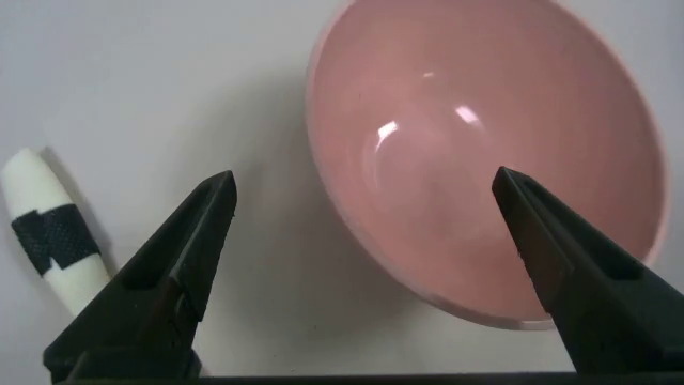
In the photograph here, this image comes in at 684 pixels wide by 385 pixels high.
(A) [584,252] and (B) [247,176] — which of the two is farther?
(B) [247,176]

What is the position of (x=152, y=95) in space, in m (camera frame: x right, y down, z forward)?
(-0.103, -0.055, 0.189)

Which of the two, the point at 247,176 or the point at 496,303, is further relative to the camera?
the point at 247,176

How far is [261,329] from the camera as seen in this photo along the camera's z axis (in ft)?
0.535

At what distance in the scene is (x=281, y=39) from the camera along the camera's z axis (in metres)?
0.219

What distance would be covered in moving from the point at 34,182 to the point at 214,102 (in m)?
0.090

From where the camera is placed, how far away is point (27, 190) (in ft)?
0.495

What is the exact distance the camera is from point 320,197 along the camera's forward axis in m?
0.190

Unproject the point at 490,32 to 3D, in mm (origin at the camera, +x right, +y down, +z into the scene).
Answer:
(75, -82, 174)

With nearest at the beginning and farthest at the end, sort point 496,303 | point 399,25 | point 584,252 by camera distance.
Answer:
point 584,252, point 496,303, point 399,25

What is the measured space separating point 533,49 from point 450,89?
4.4 centimetres

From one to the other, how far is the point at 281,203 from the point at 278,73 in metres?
0.082

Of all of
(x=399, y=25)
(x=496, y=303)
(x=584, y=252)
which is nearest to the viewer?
(x=584, y=252)

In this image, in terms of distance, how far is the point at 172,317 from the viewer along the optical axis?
3.08 inches

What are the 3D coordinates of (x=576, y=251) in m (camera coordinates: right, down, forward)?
(0.058, 0.013, 0.085)

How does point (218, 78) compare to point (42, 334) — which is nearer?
point (42, 334)

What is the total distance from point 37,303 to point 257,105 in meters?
0.138

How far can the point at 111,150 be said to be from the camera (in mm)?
175

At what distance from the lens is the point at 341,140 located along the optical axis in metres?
0.168

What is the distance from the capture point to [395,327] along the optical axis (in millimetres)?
176

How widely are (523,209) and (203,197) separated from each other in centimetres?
9.9

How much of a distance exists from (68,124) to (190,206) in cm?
12.5

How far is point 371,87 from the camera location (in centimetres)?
17.7
